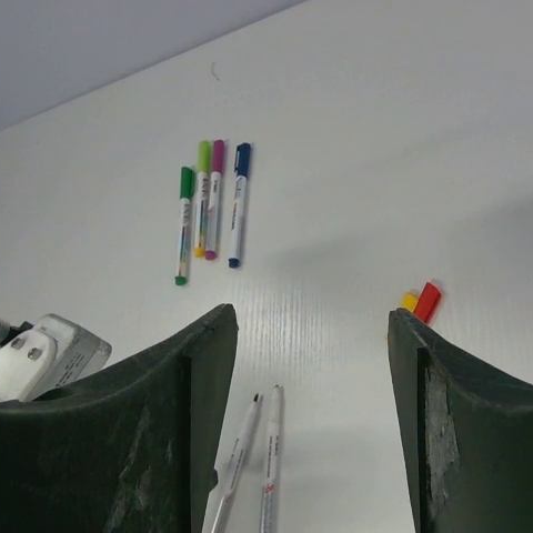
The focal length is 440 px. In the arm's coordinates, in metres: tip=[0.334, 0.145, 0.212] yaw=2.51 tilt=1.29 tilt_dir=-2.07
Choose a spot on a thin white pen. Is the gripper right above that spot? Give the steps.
Thin white pen: at (274, 435)
Spot straight below the gripper: (440, 379)
Gap right in the image ~ -0.135 m
Gap up in the image ~ -0.039 m
Image right, in the arm's axes = (cos(yaw), sin(yaw)) = (cos(2.51), sin(2.51)) = (-0.807, 0.590)
Image up, in the arm's axes = (-sin(yaw), cos(yaw)) = (-0.590, -0.807)
Move = gap right * image right + gap up * image up = -0.135 * (-0.807, 0.590) + (-0.039) * (-0.590, -0.807) = (0.132, -0.048) m
Goal = tip + move = (0.334, 0.145) + (0.132, -0.048) = (0.466, 0.097) m
Distance to move = sqrt(0.132**2 + (-0.048)**2) = 0.140 m
Lined up (within 0.02 m)? 0.140 >= 0.02, so no
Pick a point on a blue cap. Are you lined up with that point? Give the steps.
Blue cap: at (243, 156)
Spot straight below the gripper: (440, 379)
Gap right in the image ~ -0.185 m
Gap up in the image ~ 0.239 m
Image right, in the arm's axes = (cos(yaw), sin(yaw)) = (cos(2.51), sin(2.51)) = (-0.807, 0.590)
Image up, in the arm's axes = (-sin(yaw), cos(yaw)) = (-0.590, -0.807)
Move = gap right * image right + gap up * image up = -0.185 * (-0.807, 0.590) + 0.239 * (-0.590, -0.807) = (0.008, -0.302) m
Goal = tip + move = (0.334, 0.145) + (0.008, -0.302) = (0.342, -0.157) m
Distance to move = sqrt(0.008**2 + (-0.302)**2) = 0.302 m
Lined up (within 0.02 m)? 0.302 >= 0.02, so no
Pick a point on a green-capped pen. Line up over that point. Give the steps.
Green-capped pen: at (185, 172)
Spot straight below the gripper: (440, 379)
Gap right in the image ~ -0.260 m
Gap up in the image ~ 0.236 m
Image right, in the arm's axes = (cos(yaw), sin(yaw)) = (cos(2.51), sin(2.51)) = (-0.807, 0.590)
Image up, in the arm's axes = (-sin(yaw), cos(yaw)) = (-0.590, -0.807)
Move = gap right * image right + gap up * image up = -0.260 * (-0.807, 0.590) + 0.236 * (-0.590, -0.807) = (0.071, -0.344) m
Goal = tip + move = (0.334, 0.145) + (0.071, -0.344) = (0.405, -0.199) m
Distance to move = sqrt(0.071**2 + (-0.344)**2) = 0.351 m
Lined up already (within 0.02 m)? 0.351 >= 0.02, so no
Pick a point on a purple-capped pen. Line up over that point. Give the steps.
Purple-capped pen: at (218, 147)
Spot straight below the gripper: (440, 379)
Gap right in the image ~ -0.218 m
Gap up in the image ~ 0.259 m
Image right, in the arm's axes = (cos(yaw), sin(yaw)) = (cos(2.51), sin(2.51)) = (-0.807, 0.590)
Image up, in the arm's axes = (-sin(yaw), cos(yaw)) = (-0.590, -0.807)
Move = gap right * image right + gap up * image up = -0.218 * (-0.807, 0.590) + 0.259 * (-0.590, -0.807) = (0.023, -0.338) m
Goal = tip + move = (0.334, 0.145) + (0.023, -0.338) = (0.357, -0.193) m
Distance to move = sqrt(0.023**2 + (-0.338)**2) = 0.339 m
Lined up already (within 0.02 m)? 0.339 >= 0.02, so no
